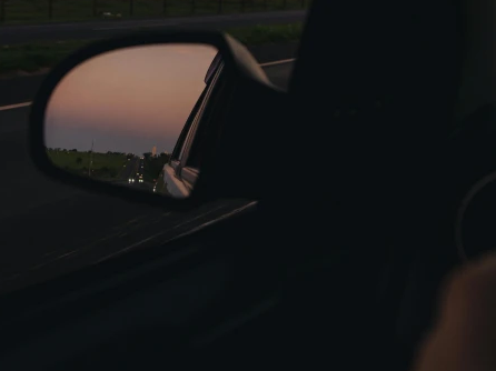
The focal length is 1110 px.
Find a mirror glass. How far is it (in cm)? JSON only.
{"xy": [134, 117], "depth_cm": 109.4}
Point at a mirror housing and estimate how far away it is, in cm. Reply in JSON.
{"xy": [218, 120], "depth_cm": 98.8}
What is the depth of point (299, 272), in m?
0.952
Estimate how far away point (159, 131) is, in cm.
107.8
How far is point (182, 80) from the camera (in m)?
1.088
